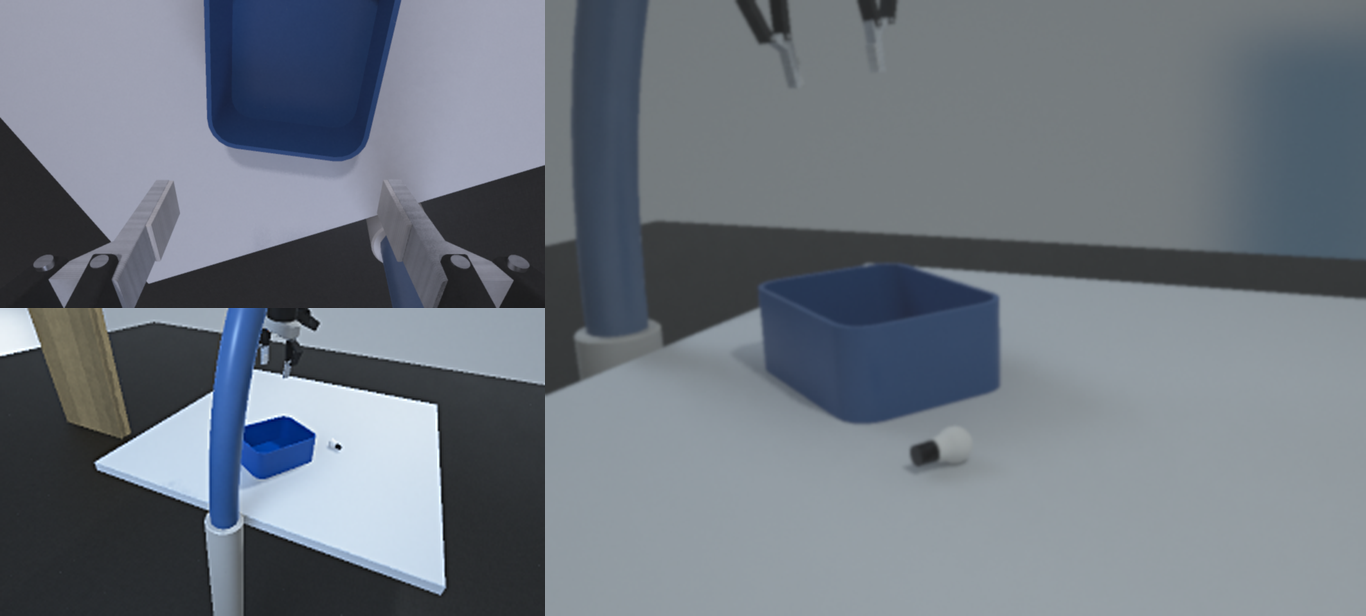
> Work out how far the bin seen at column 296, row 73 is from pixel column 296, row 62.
Best guess: 0.013m.
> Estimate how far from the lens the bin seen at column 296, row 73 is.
I'd estimate 0.380m.
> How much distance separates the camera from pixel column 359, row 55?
The camera is 0.361m from pixel column 359, row 55.
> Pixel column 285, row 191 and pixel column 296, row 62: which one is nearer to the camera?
Pixel column 296, row 62 is the nearer one.
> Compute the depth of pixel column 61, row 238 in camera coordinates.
It's roughly 1.750m from the lens.
